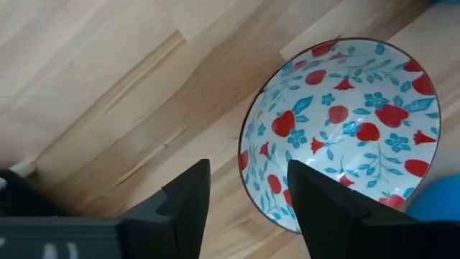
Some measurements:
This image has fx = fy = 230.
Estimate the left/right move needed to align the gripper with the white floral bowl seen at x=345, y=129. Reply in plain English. Something like 7.6 cm to the right.
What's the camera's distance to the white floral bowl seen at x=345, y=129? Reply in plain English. Roughly 17.6 cm from the viewpoint.
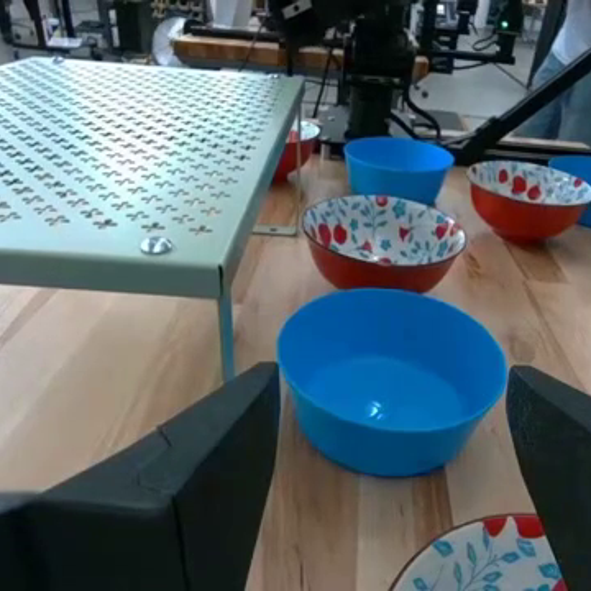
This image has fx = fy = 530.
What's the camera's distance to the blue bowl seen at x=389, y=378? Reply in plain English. Roughly 32.9 cm from the viewpoint.
